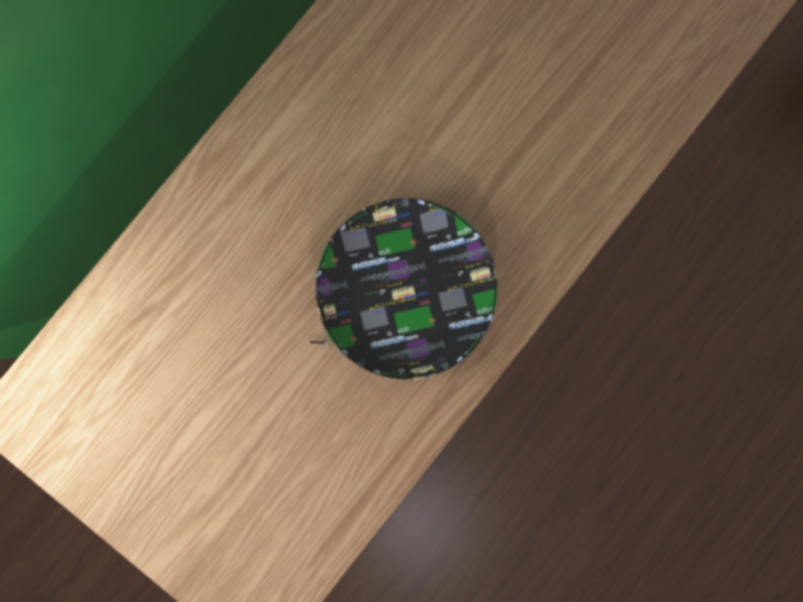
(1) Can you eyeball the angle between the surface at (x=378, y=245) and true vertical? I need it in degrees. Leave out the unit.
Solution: 90
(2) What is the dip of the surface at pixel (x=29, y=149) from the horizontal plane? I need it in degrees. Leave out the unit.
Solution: 90
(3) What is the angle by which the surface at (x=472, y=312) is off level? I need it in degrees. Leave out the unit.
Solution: 26
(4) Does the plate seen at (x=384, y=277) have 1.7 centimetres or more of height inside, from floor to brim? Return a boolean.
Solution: true
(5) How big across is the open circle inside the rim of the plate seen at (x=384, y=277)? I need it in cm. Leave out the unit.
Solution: 24.8
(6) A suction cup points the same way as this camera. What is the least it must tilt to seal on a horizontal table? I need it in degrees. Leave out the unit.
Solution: 3
